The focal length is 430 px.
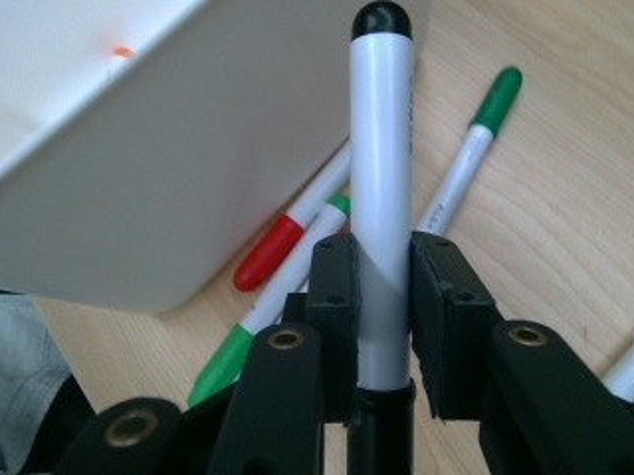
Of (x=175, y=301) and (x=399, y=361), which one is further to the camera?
(x=175, y=301)

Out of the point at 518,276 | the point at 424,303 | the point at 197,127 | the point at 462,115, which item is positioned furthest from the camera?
the point at 462,115

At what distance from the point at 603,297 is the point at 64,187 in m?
0.24

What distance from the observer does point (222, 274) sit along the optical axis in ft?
0.82

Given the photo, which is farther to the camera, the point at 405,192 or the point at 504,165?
the point at 504,165

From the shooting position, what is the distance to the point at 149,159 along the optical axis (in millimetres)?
140

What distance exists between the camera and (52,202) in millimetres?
124

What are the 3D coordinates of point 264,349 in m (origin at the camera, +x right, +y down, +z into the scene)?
(-0.008, 0.017, 0.067)

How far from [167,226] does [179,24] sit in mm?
83

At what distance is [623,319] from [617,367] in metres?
0.03

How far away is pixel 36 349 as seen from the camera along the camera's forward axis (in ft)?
1.09

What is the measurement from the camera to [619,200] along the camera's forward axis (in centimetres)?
22.3

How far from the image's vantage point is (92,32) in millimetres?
277

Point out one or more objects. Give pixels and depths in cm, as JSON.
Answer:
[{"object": "black cap", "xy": [383, 422], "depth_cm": 9.4}]

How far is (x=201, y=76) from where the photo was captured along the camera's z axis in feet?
0.43

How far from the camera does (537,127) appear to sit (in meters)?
0.24

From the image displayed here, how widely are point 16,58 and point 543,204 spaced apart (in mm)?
310

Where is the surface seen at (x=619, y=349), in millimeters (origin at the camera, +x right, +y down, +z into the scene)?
(150, 56, 202)
